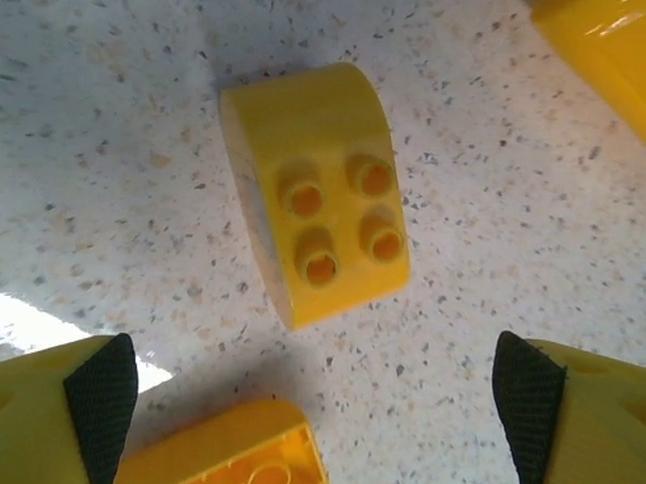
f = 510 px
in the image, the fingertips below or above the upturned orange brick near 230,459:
above
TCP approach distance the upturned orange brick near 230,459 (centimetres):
1.9
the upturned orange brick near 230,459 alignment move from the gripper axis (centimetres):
left 2.3 and down 5.7
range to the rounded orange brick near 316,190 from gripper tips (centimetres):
3.5
